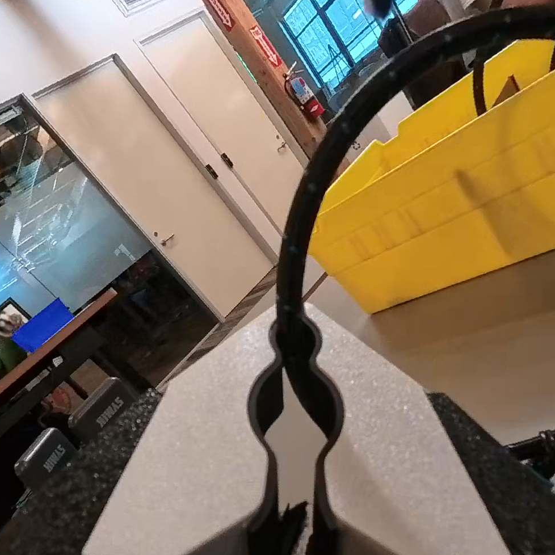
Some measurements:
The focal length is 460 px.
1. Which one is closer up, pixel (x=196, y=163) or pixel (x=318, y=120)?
pixel (x=318, y=120)
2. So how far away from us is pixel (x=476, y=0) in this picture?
1.81 m
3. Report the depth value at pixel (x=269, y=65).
3.65 m
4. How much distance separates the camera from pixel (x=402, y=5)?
4.21 m
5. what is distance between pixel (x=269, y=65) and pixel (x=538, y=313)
3.71 m
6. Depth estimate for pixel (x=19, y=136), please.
3.95 m
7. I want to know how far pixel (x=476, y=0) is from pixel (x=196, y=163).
3.31 m
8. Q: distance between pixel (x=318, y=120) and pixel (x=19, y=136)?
2.38 m
